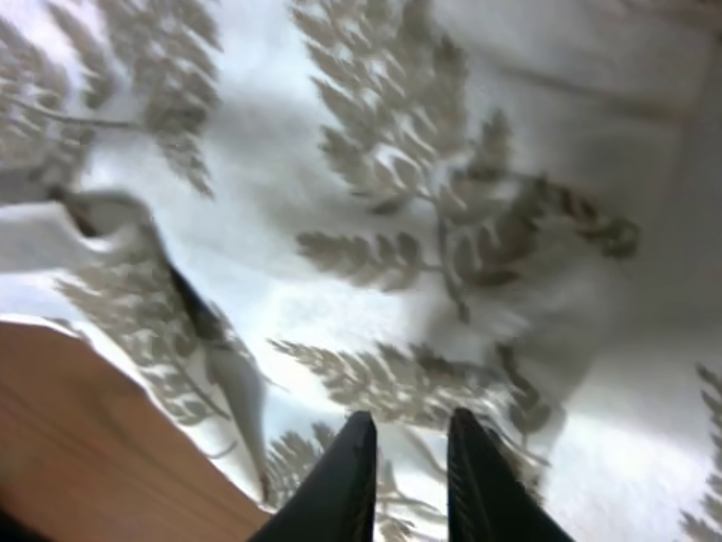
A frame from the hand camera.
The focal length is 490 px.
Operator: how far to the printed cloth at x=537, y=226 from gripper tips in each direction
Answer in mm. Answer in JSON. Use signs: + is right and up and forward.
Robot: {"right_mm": 32, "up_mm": 29, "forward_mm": 48}
